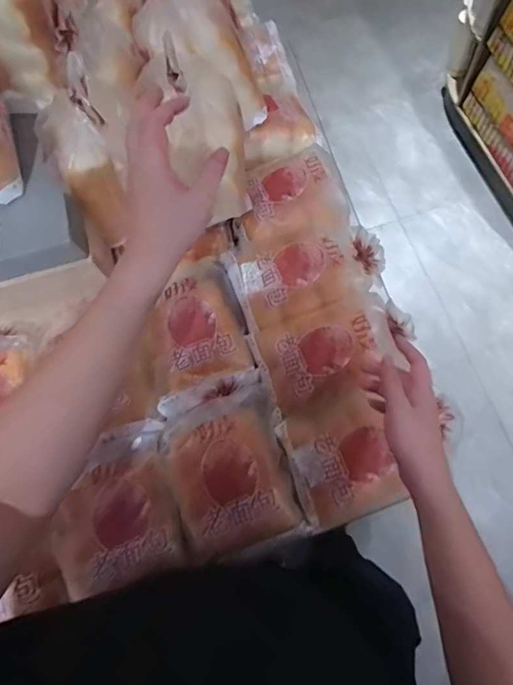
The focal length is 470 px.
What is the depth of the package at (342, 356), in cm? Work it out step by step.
Opposite edges: (269, 376), (407, 319)
True size ~ 20.5 cm
Size in pixels = sqrt((407 - 269)**2 + (376 - 319)**2) = 149 px
Distance from the camera = focal length * true size / size in pixels = 470 * 20.5 / 149 = 64.7 cm
